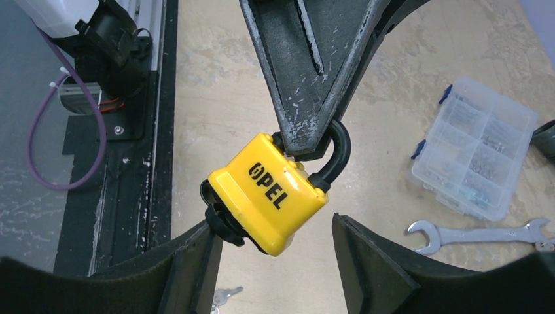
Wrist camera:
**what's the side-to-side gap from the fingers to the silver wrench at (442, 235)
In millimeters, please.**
235 right

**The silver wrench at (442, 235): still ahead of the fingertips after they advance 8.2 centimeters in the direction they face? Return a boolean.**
true

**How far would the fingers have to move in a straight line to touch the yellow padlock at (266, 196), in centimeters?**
3.1

